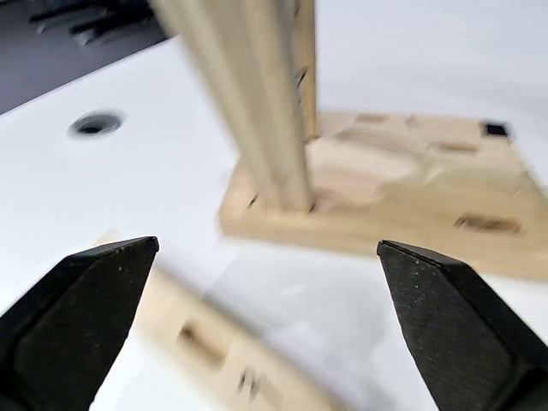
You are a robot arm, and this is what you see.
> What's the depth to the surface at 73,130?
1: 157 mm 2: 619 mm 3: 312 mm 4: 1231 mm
3
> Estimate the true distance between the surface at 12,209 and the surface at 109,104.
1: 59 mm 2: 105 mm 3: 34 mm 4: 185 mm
4
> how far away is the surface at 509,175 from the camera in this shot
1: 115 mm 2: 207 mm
2
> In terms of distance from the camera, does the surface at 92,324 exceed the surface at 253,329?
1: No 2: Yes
1
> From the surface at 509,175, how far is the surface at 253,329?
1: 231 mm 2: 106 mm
1
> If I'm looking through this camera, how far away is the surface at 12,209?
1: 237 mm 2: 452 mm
1
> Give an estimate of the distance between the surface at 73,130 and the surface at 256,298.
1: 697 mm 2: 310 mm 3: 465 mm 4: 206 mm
2
